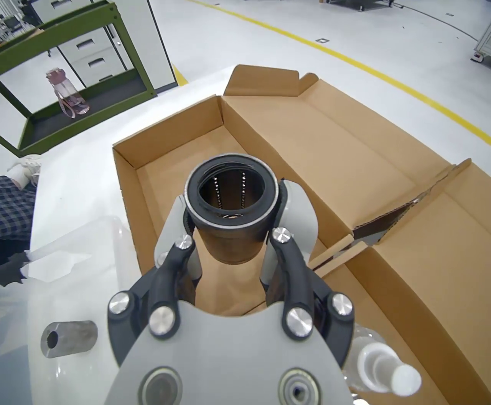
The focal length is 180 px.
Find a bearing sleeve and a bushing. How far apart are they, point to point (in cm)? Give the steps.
Bearing sleeve: at (230, 229), depth ≈ 9.4 cm
Bushing: at (70, 339), depth ≈ 19.1 cm
Offset in the image plane ≈ 24.0 cm
Depth offset = 19.1 - 9.4 = 9.7 cm
Total distance = √(offset in the image plane² + depth offset²) = √(24.0² + 9.7²) = 25.9 cm
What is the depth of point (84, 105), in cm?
88.7
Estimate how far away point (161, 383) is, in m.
0.044
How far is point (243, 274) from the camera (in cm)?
23.9
